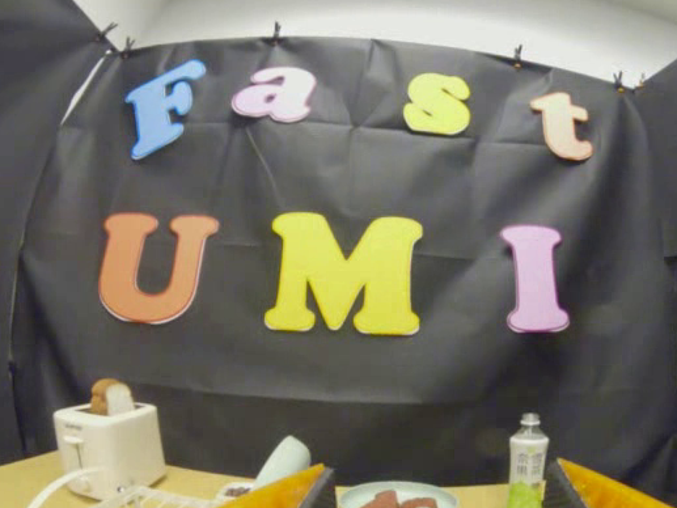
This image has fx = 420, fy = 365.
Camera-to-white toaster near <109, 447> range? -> 50.5 centimeters from the camera.
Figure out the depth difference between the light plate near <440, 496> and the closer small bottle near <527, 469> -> 10.5 centimeters, approximately.
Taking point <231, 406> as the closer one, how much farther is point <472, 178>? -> Around 20.1 centimeters deeper.
